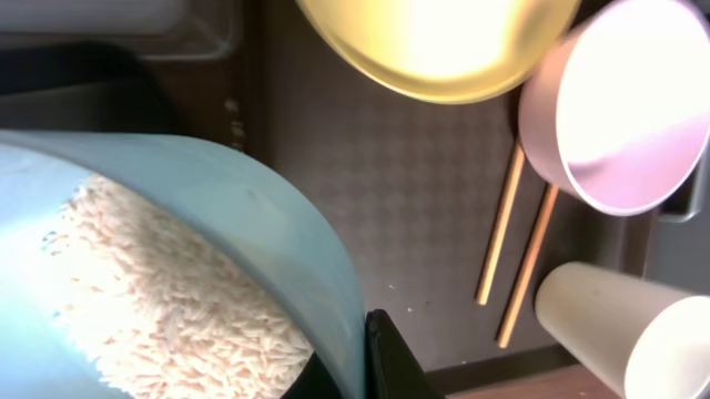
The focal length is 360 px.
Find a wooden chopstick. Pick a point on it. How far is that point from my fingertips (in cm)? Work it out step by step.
Where the fingertips would meet: at (354, 327), depth ≈ 9.5 cm
Wooden chopstick: at (518, 156), depth ≈ 24.6 cm
Forward = object depth - fingertip depth = 24.6 - 9.5 = 15.1 cm
Right of the fingertips ≈ 11.1 cm
Down from the fingertips ≈ -6.4 cm
Straight-line distance = √(forward² + right² + down²) = √(15.1² + 11.1² + (-6.4)²) = 19.8 cm
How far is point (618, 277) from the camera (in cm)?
23.3
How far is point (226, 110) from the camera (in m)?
0.19
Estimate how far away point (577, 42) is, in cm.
18.6
